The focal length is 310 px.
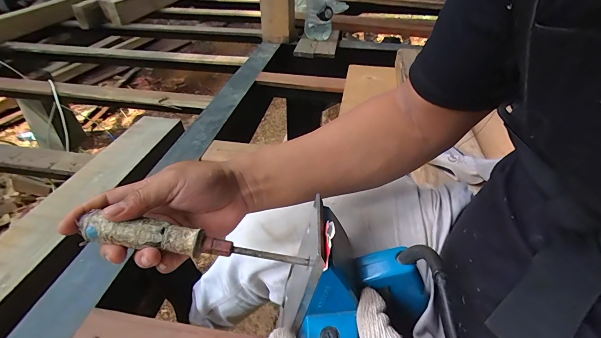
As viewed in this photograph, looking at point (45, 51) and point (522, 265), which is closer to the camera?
point (522, 265)

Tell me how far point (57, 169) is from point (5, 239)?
0.376 metres

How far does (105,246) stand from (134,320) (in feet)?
1.044

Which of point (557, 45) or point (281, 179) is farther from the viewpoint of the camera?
point (281, 179)

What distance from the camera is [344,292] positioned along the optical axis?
0.286 meters

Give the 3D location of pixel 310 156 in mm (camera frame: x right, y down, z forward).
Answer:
(10, -13, 332)

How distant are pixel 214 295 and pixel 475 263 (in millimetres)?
500

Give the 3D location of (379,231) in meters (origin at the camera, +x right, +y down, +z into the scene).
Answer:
(0.096, 0.075, 0.379)

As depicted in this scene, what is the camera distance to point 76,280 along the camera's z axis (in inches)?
21.75

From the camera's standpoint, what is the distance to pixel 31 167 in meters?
1.013

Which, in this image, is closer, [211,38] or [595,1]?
[595,1]

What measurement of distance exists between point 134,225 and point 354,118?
0.814 ft

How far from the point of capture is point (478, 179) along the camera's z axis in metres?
0.638

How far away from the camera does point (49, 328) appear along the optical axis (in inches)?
19.22

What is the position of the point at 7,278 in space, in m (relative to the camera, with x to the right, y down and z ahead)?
(-0.574, 0.215, 0.613)

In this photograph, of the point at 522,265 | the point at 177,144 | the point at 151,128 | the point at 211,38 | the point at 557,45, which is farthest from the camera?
the point at 211,38

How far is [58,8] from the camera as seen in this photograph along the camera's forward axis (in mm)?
2101

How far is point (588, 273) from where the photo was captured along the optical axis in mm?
164

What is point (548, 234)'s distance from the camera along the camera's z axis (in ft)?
0.626

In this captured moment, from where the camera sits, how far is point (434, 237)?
1.142ft

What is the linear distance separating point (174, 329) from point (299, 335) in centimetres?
28.8

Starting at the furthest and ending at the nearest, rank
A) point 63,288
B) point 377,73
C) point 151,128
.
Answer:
point 377,73 > point 151,128 > point 63,288

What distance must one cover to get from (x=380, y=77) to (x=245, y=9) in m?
1.864
